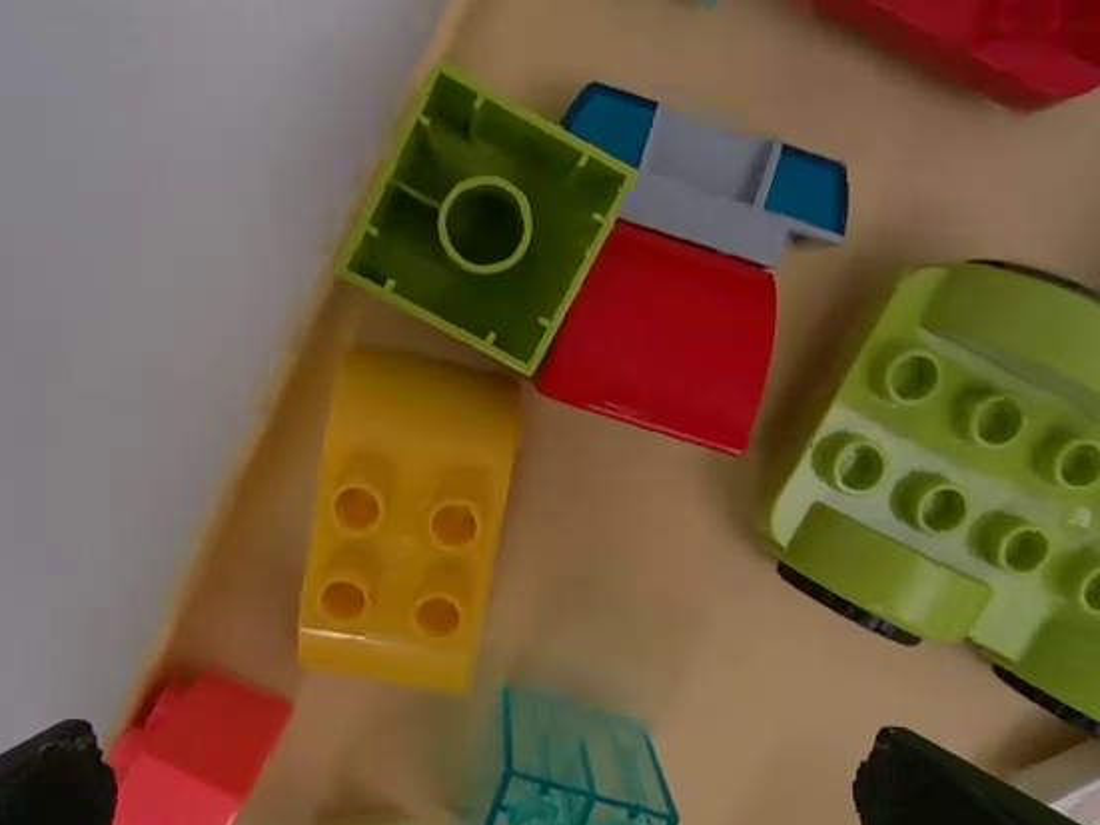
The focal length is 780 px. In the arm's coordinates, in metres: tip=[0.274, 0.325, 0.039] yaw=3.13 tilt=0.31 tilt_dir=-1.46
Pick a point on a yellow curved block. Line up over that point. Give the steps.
Yellow curved block: pixel (400, 498)
Going straight down, the gripper lands at: (491, 641)
Error right in the picture ≈ -0.015 m
Error up in the picture ≈ 0.026 m
Picture right, in the arm's axes = (cos(yaw), sin(yaw)) = (cos(3.13), sin(3.13)) = (-1.000, 0.012)
Picture up, in the arm's axes = (-sin(yaw), cos(yaw)) = (-0.012, -1.000)
Move = error right × picture right + error up × picture up = -0.015 × (-1.000, 0.012) + 0.026 × (-0.012, -1.000) = (0.015, -0.026) m
New position = tip + move = (0.274, 0.325) + (0.015, -0.026) = (0.289, 0.299) m
Distance to move = √(0.015² + (-0.026)²) = 0.030 m
Lined up already (within 0.02 m)? 0.030 ≥ 0.02, so no
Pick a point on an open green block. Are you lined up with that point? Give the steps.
Open green block: pixel (488, 220)
Going straight down, the gripper lands at: (491, 641)
Error right in the picture ≈ 0.000 m
Error up in the picture ≈ 0.070 m
Picture right, in the arm's axes = (cos(yaw), sin(yaw)) = (cos(3.13), sin(3.13)) = (-1.000, 0.012)
Picture up, in the arm's axes = (-sin(yaw), cos(yaw)) = (-0.012, -1.000)
Move = error right × picture right + error up × picture up = 0.000 × (-1.000, 0.012) + 0.070 × (-0.012, -1.000) = (-0.001, -0.070) m
New position = tip + move = (0.274, 0.325) + (-0.001, -0.070) = (0.273, 0.255) m
Distance to move = √((-0.001)² + (-0.070)²) = 0.070 m
Lined up (within 0.02 m)? 0.070 ≥ 0.02, so no
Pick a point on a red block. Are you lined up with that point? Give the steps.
Red block: pixel (194, 802)
Going straight down, the gripper lands at: (491, 641)
Error right in the picture ≈ -0.051 m
Error up in the picture ≈ -0.026 m
Picture right, in the arm's axes = (cos(yaw), sin(yaw)) = (cos(3.13), sin(3.13)) = (-1.000, 0.012)
Picture up, in the arm's axes = (-sin(yaw), cos(yaw)) = (-0.012, -1.000)
Move = error right × picture right + error up × picture up = -0.051 × (-1.000, 0.012) + (-0.026) × (-0.012, -1.000) = (0.051, 0.025) m
New position = tip + move = (0.274, 0.325) + (0.051, 0.025) = (0.325, 0.350) m
Distance to move = √(0.051² + 0.025²) = 0.057 m
Lined up (within 0.02 m)? 0.057 ≥ 0.02, so no
